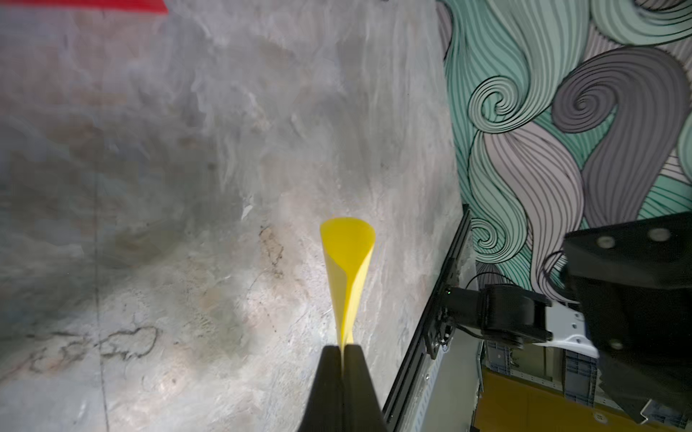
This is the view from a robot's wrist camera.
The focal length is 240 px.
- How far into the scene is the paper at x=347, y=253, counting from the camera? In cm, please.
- 9 centimeters
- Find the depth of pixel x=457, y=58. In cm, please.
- 54 centimeters
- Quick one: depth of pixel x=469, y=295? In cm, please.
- 44 centimeters
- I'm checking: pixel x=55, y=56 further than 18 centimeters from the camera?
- No
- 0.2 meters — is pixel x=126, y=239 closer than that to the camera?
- Yes
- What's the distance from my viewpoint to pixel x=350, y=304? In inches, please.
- 4 inches
